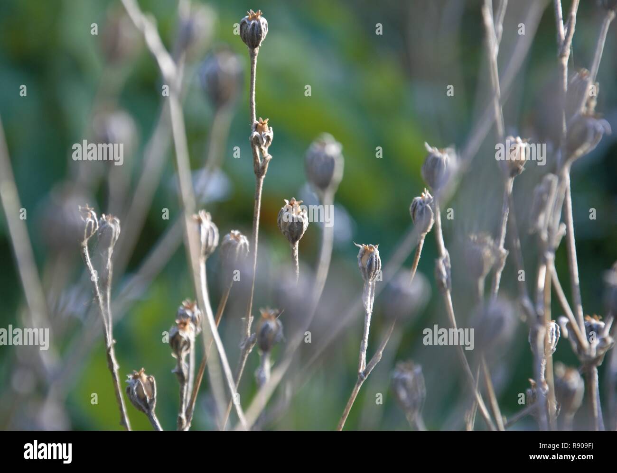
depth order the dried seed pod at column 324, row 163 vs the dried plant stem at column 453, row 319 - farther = dried seed pod
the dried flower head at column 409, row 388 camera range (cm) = 25.2
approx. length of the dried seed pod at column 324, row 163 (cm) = 1.6
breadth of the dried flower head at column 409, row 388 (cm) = 0.8
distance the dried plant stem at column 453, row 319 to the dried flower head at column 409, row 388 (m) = 0.023
